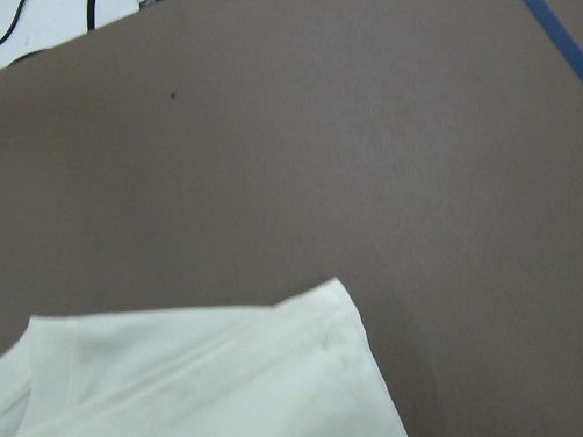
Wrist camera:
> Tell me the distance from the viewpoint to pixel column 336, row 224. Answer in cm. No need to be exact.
Estimated at 28cm.
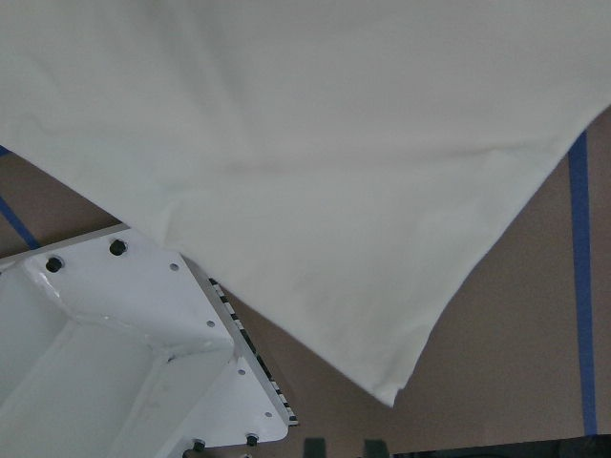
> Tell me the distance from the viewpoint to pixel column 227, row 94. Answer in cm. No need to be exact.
Estimated at 25cm.
